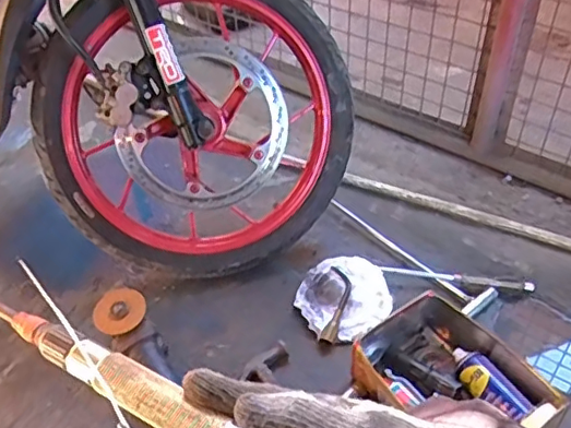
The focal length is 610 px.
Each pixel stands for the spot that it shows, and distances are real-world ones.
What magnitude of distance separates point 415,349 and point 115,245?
54.9cm

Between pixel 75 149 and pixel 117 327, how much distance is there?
0.319m

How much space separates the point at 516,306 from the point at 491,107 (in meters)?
0.443

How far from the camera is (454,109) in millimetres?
1381

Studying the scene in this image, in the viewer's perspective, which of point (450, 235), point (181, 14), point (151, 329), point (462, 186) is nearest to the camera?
point (151, 329)

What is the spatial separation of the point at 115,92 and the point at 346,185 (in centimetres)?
54.2

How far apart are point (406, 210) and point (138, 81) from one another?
1.928 feet

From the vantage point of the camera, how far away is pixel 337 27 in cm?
145.4

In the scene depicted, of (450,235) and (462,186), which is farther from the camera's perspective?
(462,186)

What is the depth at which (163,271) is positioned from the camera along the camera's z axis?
112.0 cm

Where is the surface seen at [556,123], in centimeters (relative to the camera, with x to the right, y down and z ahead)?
(56.6, -18.8, 127.2)

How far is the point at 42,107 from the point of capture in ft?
3.316

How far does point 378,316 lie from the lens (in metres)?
1.046

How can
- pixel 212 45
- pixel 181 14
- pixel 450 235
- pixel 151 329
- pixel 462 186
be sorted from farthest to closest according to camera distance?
pixel 181 14 > pixel 462 186 > pixel 450 235 > pixel 212 45 > pixel 151 329

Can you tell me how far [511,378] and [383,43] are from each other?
0.818 m

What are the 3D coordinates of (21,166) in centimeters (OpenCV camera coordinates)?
(-61.7, -11.1, 142.4)

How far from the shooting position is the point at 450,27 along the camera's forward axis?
4.178 feet

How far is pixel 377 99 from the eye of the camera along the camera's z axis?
1.497 metres

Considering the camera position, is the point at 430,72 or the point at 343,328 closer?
the point at 343,328

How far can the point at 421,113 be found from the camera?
1435mm

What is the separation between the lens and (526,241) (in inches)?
46.22

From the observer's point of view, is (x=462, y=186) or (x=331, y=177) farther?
(x=462, y=186)

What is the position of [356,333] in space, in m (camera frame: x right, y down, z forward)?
(0.121, 0.203, 1.036)
